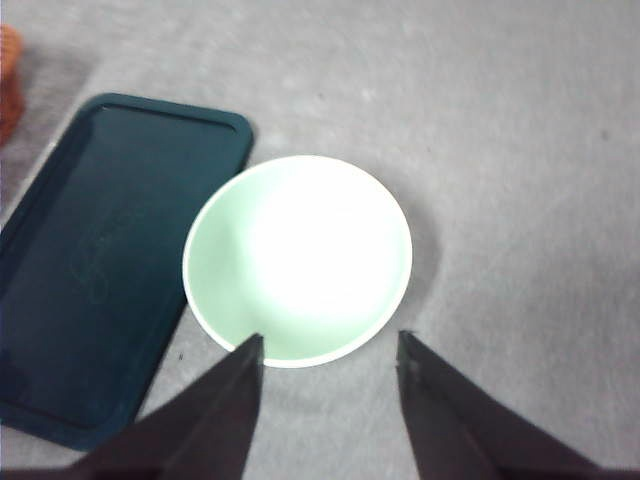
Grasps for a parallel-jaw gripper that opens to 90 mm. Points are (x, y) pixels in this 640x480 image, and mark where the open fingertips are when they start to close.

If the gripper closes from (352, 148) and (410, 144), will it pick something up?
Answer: No

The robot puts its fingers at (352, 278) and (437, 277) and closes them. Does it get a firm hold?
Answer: Yes

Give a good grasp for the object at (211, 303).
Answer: [[365, 243], [414, 226]]

